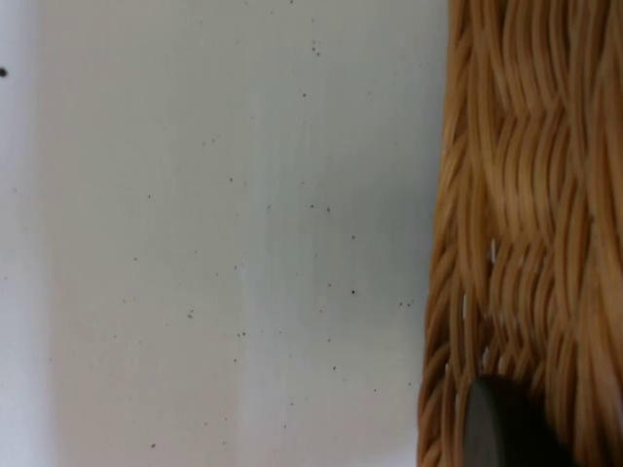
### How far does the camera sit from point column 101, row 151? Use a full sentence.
The z-distance from the camera to point column 101, row 151 is 16.4 cm.

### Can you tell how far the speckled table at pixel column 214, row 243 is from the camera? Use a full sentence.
Along the camera's viewing axis, the speckled table at pixel column 214, row 243 is 18.4 cm out.

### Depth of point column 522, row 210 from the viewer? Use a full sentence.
Along the camera's viewing axis, point column 522, row 210 is 12.5 cm out.

